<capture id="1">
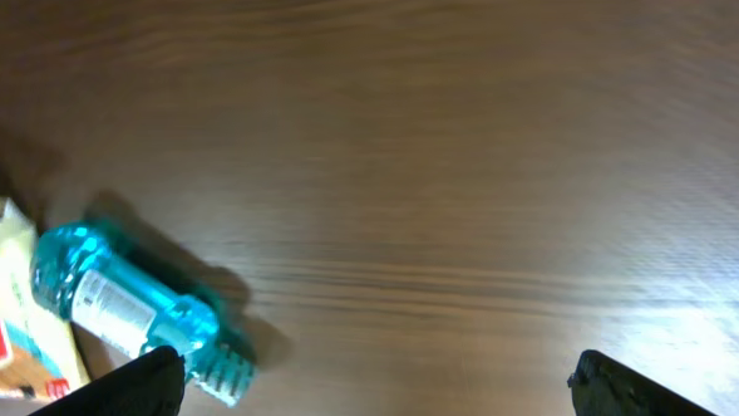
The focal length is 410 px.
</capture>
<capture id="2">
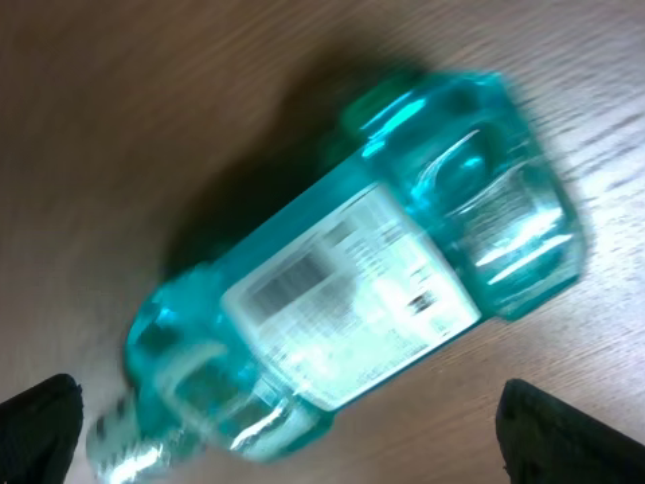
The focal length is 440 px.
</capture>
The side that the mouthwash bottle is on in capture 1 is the left.
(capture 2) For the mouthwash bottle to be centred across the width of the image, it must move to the left.
